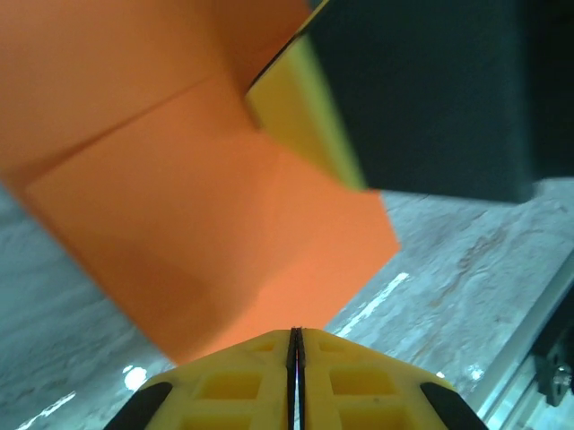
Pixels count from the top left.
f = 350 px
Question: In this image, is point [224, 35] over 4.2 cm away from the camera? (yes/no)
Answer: Yes.

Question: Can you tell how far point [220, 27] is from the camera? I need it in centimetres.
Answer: 9.5 cm.

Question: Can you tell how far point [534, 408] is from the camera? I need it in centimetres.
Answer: 27.4 cm.

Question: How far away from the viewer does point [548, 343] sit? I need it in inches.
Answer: 10.0 in.

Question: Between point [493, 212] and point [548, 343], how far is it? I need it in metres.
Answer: 0.136 m.

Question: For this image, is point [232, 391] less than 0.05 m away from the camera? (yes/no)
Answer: No.

